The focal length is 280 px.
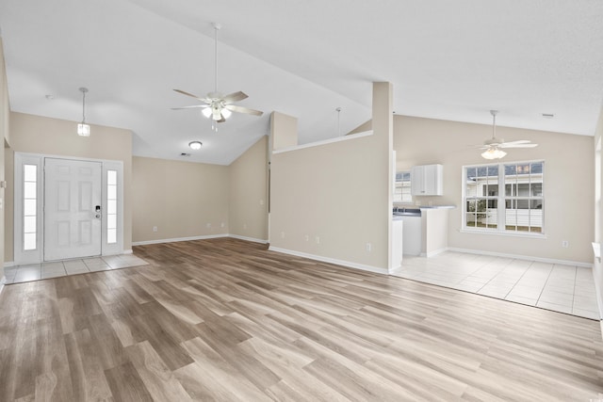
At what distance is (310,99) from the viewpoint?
630 cm

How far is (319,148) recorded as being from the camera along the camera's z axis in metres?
5.71

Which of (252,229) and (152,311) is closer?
(152,311)

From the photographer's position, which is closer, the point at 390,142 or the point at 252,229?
the point at 390,142

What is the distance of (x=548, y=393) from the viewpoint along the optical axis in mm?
1766

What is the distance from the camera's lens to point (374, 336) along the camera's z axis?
251 centimetres

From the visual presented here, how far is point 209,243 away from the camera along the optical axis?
790cm

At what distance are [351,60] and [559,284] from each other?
14.4ft

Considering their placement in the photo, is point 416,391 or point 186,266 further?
point 186,266

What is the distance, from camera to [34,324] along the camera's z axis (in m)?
2.75

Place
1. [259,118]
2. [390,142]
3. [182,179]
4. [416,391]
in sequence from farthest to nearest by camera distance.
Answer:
[182,179] > [259,118] > [390,142] > [416,391]

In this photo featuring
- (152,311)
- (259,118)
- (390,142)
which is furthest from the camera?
(259,118)

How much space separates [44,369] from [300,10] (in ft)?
11.9

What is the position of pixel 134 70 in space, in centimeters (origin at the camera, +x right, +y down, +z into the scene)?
(-268, -210, 443)

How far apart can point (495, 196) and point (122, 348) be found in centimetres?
743

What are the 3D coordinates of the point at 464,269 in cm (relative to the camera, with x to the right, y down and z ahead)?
(291, 122, 492)

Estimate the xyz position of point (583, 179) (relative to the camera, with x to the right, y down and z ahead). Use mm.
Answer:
(5296, -407, 5188)

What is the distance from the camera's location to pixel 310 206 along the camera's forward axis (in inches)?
232

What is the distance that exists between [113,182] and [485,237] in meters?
8.55

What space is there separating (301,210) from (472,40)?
4264 mm

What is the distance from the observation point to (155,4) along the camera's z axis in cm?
325

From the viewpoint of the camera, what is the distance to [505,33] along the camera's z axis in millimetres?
2164

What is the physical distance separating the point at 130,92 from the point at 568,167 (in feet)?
27.4
